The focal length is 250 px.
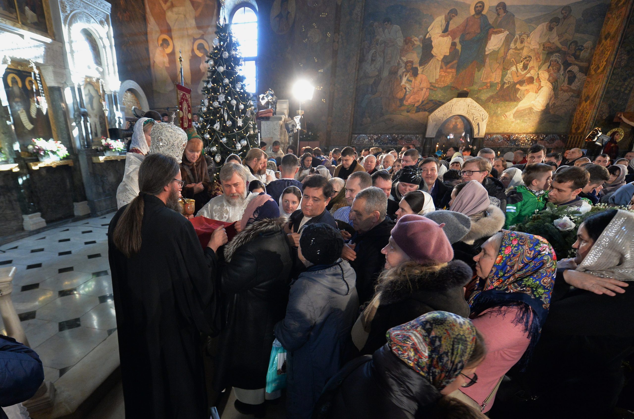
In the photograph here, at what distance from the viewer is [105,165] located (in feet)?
25.6

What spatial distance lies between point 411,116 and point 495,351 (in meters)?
14.4

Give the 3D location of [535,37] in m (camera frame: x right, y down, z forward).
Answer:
(10.96, -8.64, 12.68)

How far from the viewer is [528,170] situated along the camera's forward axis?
3.17m

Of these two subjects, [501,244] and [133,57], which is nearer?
[501,244]

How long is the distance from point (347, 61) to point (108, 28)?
32.6 feet

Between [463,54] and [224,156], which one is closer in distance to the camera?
[224,156]

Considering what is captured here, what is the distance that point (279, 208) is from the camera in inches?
120

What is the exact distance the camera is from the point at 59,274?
4152 mm

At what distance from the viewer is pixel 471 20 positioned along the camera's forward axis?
12.7 meters

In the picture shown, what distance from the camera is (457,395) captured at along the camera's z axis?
117 centimetres

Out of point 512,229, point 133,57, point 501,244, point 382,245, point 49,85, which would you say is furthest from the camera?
point 133,57

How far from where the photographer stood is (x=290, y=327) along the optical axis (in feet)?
4.79

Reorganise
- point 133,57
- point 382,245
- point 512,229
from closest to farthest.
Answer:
point 382,245 → point 512,229 → point 133,57

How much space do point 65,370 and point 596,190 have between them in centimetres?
714

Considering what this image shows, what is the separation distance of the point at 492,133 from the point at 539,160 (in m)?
10.6

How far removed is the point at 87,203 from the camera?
746cm

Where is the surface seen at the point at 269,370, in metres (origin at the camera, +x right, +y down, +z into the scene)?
(-0.35, 1.18, 1.86)

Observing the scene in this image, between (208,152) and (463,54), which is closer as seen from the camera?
(208,152)

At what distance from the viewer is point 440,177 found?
197 inches

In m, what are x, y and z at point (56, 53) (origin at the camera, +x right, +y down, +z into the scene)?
(-7.24, -4.36, 7.04)

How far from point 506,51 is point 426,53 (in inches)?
159

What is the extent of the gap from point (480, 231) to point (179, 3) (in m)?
18.8
